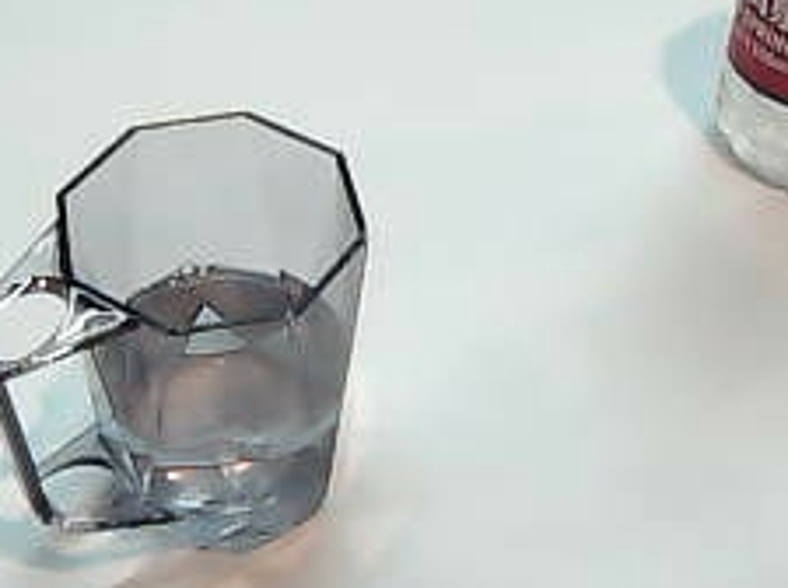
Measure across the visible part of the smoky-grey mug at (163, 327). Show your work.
Physical size: about 11.3 cm
Endpoints: (149, 529), (178, 121)
Apparent size = sqrt((178 - 149)^2 + (529 - 121)^2) = 409 px
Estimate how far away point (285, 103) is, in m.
0.590
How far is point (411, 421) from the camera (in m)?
0.480
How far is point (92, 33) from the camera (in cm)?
62.6
